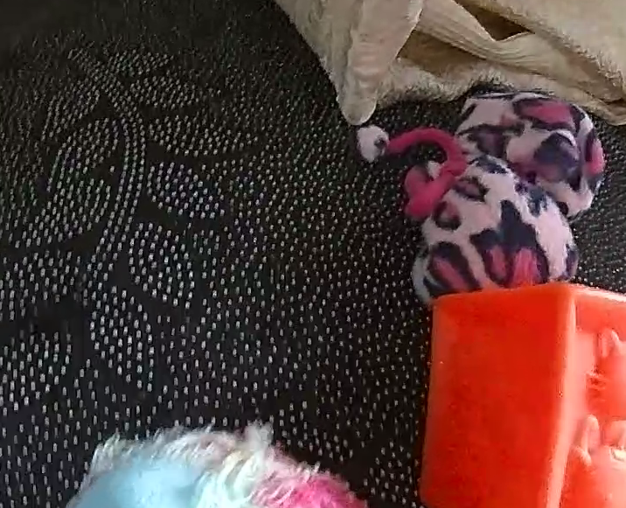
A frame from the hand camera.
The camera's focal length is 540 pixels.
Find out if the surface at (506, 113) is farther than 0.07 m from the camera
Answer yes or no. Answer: Yes.
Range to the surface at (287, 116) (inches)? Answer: It's roughly 6.7 in from the lens.
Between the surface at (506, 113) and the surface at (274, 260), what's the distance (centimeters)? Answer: Best guess: 8.4 cm.
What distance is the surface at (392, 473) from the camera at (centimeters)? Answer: Roughly 11.5 cm from the viewpoint.
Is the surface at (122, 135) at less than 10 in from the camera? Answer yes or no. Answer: Yes.
